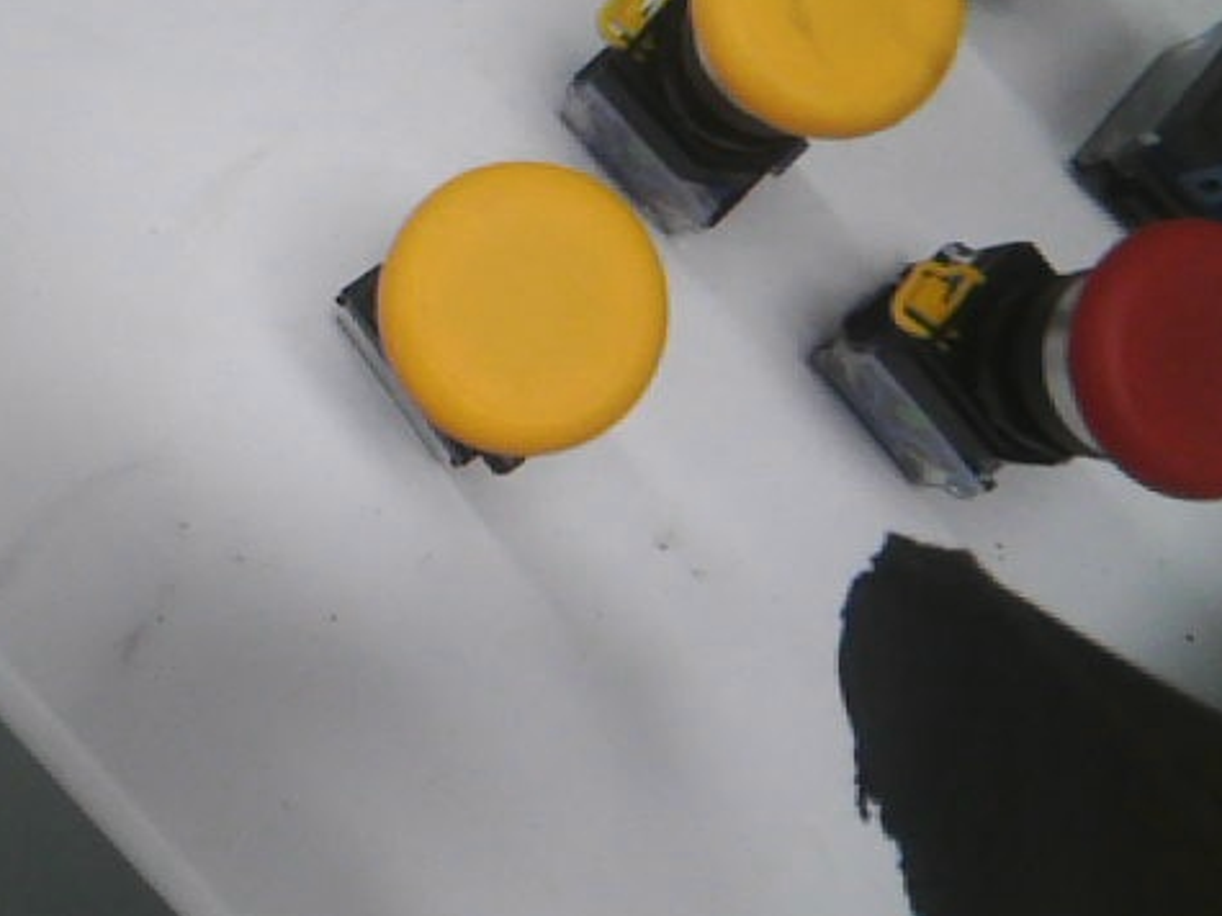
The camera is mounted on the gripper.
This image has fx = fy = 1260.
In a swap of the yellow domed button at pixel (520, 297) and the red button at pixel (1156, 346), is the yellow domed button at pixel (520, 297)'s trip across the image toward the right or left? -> Right.
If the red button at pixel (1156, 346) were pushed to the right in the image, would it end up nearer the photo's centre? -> No.
